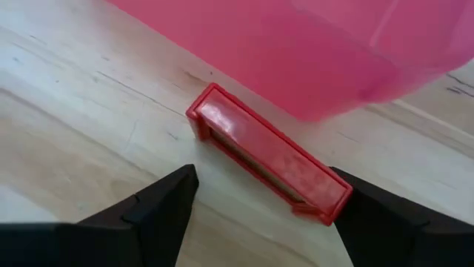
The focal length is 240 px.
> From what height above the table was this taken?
approximately 0.109 metres
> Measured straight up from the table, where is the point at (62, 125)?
approximately 0.000 metres
